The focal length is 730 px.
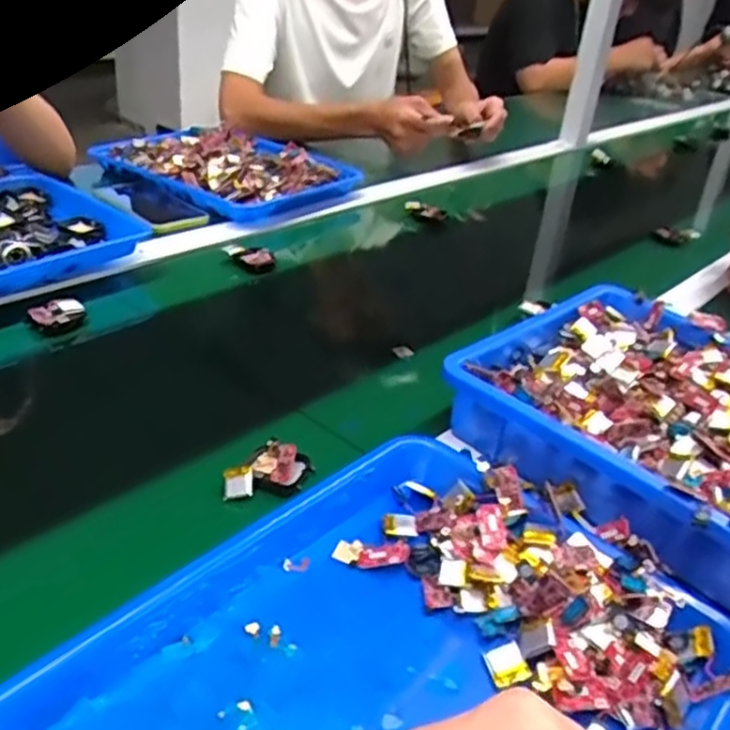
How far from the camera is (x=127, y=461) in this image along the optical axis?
2630mm

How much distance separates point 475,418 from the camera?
53.0cm

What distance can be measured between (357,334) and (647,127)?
124.6 cm

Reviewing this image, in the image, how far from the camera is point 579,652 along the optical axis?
38.1 cm

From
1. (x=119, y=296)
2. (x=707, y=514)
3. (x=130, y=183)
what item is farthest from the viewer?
(x=130, y=183)

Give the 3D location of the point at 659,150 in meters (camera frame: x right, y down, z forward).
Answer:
(0.955, -0.696, 2.373)

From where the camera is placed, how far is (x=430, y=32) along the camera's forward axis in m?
1.356

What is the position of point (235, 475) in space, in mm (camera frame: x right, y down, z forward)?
(-87, 74, 489)

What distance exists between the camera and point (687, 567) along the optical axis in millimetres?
450

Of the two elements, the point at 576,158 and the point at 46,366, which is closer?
the point at 576,158

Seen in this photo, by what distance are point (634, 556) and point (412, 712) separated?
0.162 meters

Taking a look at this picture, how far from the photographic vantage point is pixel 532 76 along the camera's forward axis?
174.0 centimetres

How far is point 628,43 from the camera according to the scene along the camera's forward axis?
187.2 centimetres

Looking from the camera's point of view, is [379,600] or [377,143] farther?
[377,143]

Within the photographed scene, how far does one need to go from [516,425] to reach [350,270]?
1.033 meters

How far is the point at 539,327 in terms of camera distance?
24.65 inches

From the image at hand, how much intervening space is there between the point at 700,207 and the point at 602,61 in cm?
126.6

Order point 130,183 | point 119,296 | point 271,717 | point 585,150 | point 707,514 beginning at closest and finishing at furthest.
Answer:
point 271,717, point 707,514, point 119,296, point 130,183, point 585,150

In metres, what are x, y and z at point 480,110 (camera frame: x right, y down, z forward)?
(0.181, -0.398, 1.143)

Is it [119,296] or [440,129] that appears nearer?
[119,296]

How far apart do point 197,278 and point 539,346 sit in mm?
377

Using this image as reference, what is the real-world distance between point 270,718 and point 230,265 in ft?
1.723

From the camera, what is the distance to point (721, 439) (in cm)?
51.4
